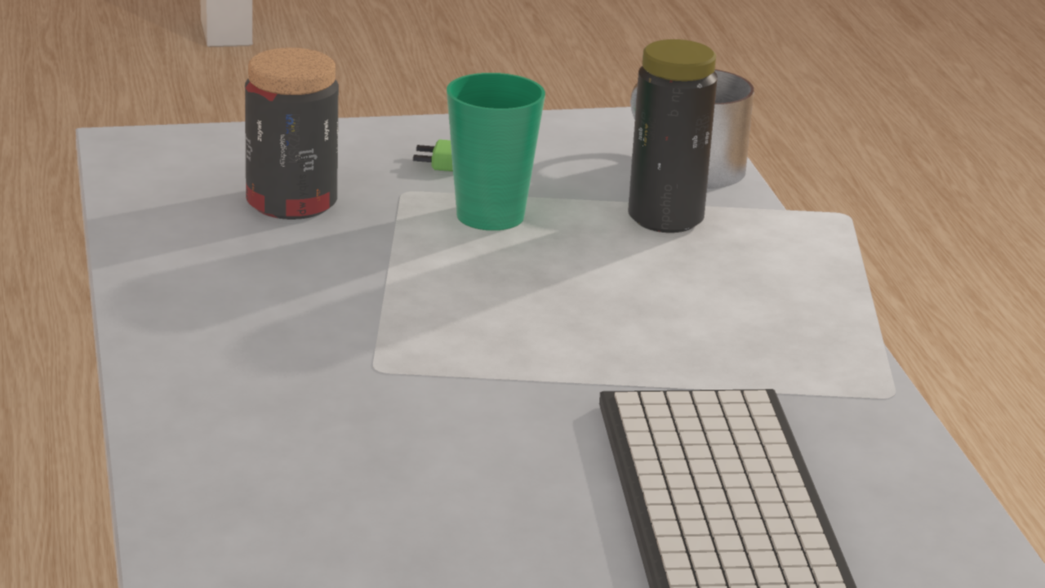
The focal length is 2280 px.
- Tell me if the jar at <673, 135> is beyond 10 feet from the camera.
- No
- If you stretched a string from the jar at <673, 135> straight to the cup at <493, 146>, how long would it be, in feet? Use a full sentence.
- The cup at <493, 146> lies at a distance from the jar at <673, 135> of about 0.5 feet.
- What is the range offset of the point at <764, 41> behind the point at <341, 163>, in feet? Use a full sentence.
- Relative to the point at <341, 163>, the point at <764, 41> is further back by 7.7 feet.
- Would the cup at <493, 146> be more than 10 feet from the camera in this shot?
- No
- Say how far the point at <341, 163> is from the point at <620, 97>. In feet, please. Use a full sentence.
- The distance of the point at <341, 163> from the point at <620, 97> is about 6.9 feet.
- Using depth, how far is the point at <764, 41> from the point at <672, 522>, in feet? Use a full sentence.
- In the real scene, the point at <764, 41> and the point at <672, 522> are separated by 9.7 feet, point to point.
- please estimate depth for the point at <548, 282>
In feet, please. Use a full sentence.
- The estimated depth of the point at <548, 282> from the camera is 6.0 feet.
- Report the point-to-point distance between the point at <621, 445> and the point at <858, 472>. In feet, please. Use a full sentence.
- The real-world distance between the point at <621, 445> and the point at <858, 472> is approximately 0.6 feet.
